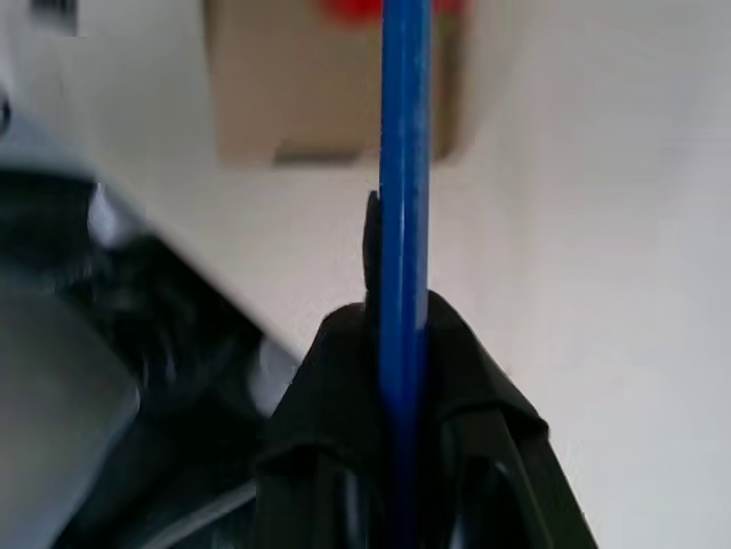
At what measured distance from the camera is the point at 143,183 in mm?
280

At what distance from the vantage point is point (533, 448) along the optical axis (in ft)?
0.192

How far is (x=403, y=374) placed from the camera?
0.207ft

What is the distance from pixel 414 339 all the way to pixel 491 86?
14.7 cm

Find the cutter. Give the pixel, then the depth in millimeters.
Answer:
[403,160], 66 millimeters

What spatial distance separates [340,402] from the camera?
0.198 ft

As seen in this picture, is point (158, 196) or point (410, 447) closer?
point (410, 447)

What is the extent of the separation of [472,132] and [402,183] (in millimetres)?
135

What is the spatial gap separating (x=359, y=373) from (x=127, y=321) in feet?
1.120

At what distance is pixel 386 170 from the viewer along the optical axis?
0.222ft

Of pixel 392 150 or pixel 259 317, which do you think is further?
pixel 259 317

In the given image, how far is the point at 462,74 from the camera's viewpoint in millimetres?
179

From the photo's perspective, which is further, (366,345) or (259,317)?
(259,317)

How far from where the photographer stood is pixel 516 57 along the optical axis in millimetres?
171

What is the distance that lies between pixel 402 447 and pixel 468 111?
0.156 meters

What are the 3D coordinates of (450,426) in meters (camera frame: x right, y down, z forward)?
(0.012, 0.020, 0.058)

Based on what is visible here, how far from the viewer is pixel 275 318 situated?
0.270 m

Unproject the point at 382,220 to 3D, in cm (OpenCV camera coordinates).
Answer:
(0.4, -0.8, 6.8)
